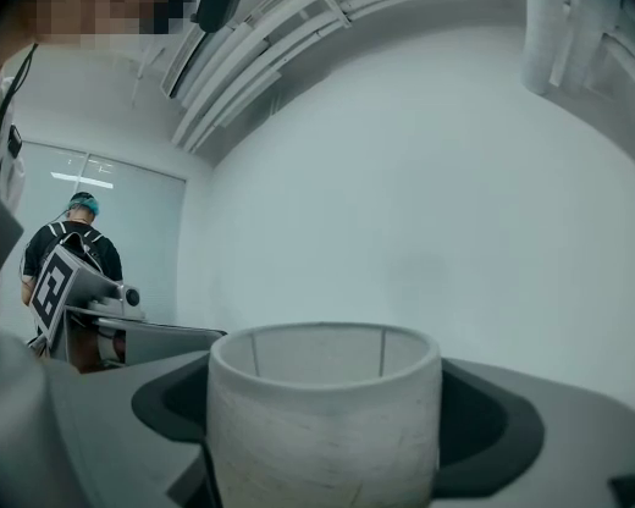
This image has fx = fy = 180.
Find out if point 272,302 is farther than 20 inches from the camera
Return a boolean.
True

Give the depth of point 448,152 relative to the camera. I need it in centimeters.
56 centimeters

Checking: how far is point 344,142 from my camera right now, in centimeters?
87 centimeters

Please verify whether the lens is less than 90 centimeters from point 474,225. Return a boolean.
True

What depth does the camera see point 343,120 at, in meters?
0.89 meters

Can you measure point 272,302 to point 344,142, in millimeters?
948 millimeters

